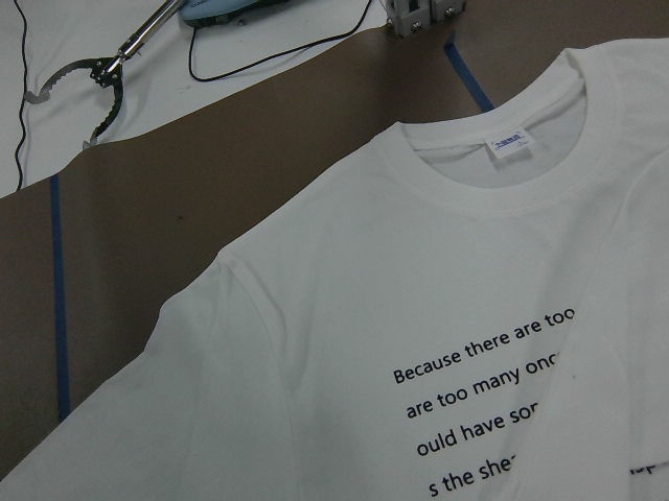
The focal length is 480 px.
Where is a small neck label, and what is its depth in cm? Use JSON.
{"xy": [505, 145], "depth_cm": 37.5}
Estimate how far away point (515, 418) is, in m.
0.292
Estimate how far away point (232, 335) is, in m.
0.360
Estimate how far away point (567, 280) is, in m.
0.322
